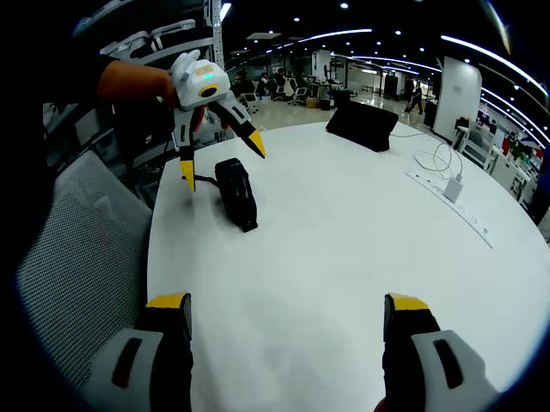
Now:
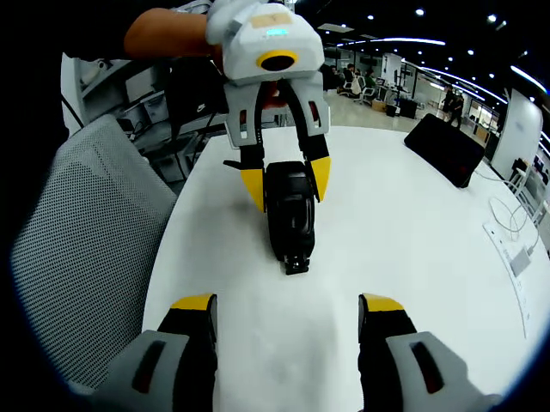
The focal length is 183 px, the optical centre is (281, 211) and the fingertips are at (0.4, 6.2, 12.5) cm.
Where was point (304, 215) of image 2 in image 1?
[243, 187]
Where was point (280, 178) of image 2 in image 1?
[224, 168]
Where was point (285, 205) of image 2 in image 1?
[230, 183]
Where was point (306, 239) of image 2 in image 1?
[250, 203]
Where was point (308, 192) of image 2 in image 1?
[244, 173]
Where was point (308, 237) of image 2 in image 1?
[251, 202]
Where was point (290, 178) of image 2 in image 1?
[230, 167]
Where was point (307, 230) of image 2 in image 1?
[248, 197]
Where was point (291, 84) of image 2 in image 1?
[218, 102]
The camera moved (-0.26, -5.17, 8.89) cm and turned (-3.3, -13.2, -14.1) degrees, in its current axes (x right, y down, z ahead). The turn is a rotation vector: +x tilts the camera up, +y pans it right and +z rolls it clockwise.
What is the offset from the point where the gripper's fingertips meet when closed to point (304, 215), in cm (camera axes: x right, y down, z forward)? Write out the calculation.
Match in image 1: (243, 187)
Lens distortion: small
With the camera's turn undone = (243, 187) rotated by (3.3, 13.2, 14.1) degrees = (293, 173)
Parallax in y = 173 − 215 = -42 px
Pixels from centre = 173 − 211 = -38 px
Depth = (focal length × move down − pixels from centre × move ahead) / parallax = (183 × (-5.17) − (-38) × 8.89) / (-42) = (-946.11 − (-337.82)) / (-42) = -608.29 / (-42) = 14.5 cm
Right of the camera = (x − centre x) × depth / focal length = (304 − 281) × 14.5 / 183 = 1.8 cm
Down from the camera = (y − centre y) × depth / focal length = (215 − 211) × 14.5 / 183 = 0.3 cm
From the fingertips = (right, down, depth) − fingertips = (1.8, 0.3, 14.5) − (0.4, 6.2, 12.5) = (1.4, -5.9, 2.0) cm
Between the fingers? no
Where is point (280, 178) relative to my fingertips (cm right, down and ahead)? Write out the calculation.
Match in image 1: (224, 168)
Lens distortion: too large to triangulate
Depth by eye ≈ 15.6 cm
Right of the camera = (x − centre x) × depth / focal length = (280 − 281) × 15.6 / 183 = -0.1 cm
Down from the camera = (y − centre y) × depth / focal length = (178 − 211) × 15.6 / 183 = -2.8 cm
From the fingertips = (right, down, depth) − fingertips = (-0.1, -2.8, 15.6) − (0.4, 6.2, 12.5) = (-0.5, -9.0, 3.1) cm
Between the fingers? no
